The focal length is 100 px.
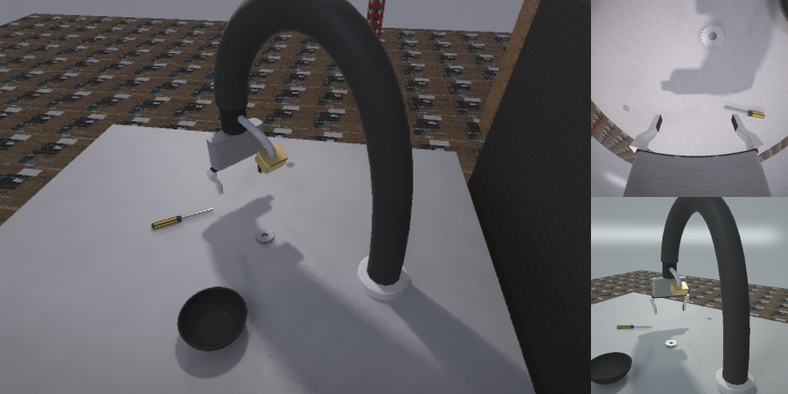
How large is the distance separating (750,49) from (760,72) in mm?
56

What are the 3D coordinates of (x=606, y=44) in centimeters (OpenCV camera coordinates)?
(-18.2, -10.7, 14.6)

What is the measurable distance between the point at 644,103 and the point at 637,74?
7.1cm

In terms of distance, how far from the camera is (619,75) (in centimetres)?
18.6

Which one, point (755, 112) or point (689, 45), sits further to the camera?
point (755, 112)

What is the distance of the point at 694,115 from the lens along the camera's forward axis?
23.2 cm

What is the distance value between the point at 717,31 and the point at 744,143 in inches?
14.14

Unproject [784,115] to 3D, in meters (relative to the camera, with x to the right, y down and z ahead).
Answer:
(0.317, 0.072, 0.236)

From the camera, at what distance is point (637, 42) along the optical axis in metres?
0.148

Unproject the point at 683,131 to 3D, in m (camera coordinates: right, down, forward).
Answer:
(-0.018, 0.091, 0.268)

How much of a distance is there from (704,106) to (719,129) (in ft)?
0.305

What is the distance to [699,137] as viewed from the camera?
11.05 inches

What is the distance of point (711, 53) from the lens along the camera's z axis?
6.08 inches

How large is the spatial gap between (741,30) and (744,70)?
0.249 ft

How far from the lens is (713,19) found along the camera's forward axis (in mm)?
123

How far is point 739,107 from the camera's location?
21.5 centimetres

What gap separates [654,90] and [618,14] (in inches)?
7.09

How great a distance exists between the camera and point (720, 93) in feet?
0.648

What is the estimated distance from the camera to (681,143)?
306mm
